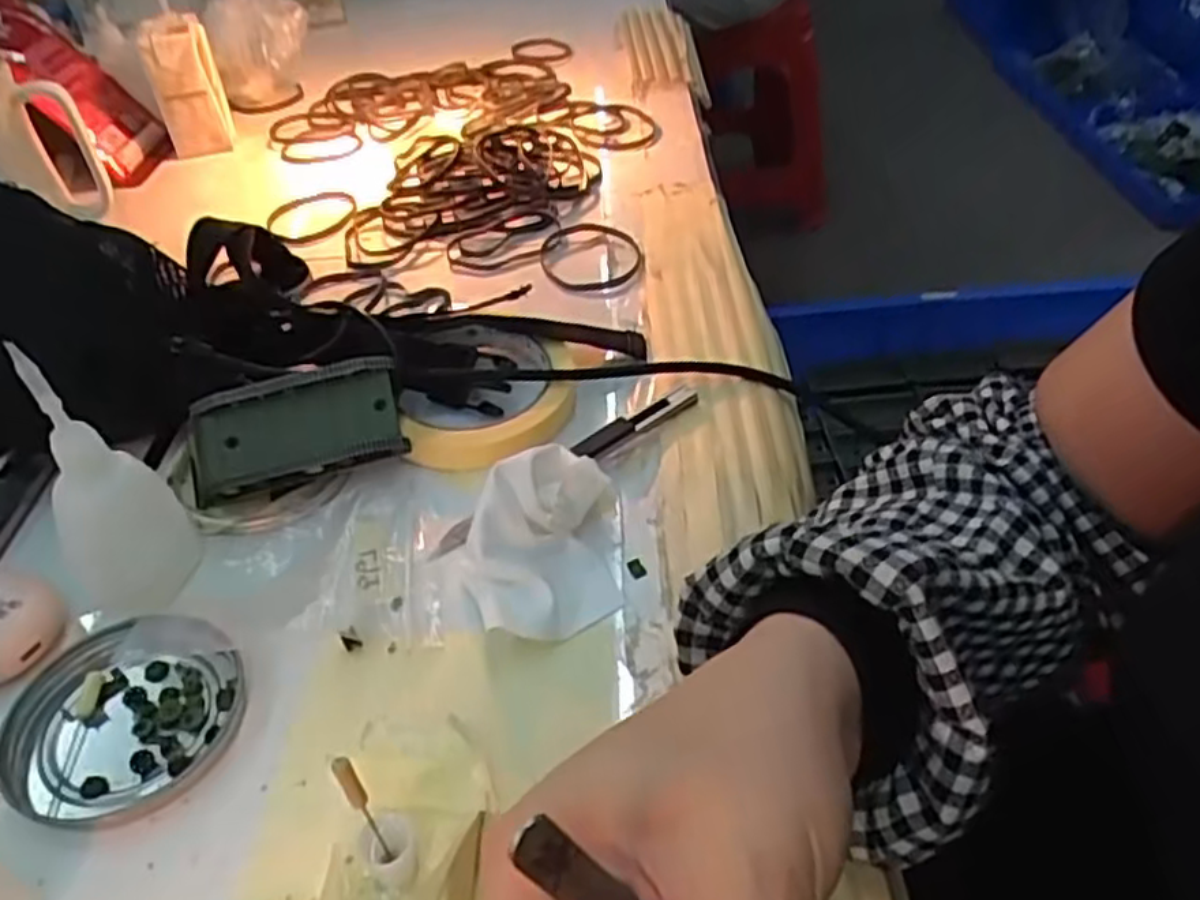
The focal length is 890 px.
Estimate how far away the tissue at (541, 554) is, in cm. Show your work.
Endpoints: (541, 446), (541, 640)
Actual span ≈ 7.6 cm
Span in the image = 640 - 446 = 194 px
Depth = focal length * actual span / span in the image = 890 * 7.6 / 194 = 34.9 cm
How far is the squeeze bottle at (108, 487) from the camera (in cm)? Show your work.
Endpoints: (3, 342), (174, 599)
Actual span ≈ 11.1 cm
Span in the image = sqrt((174 - 3)^2 + (599 - 342)^2) = 309 px
Depth = focal length * actual span / span in the image = 890 * 11.1 / 309 = 32.0 cm
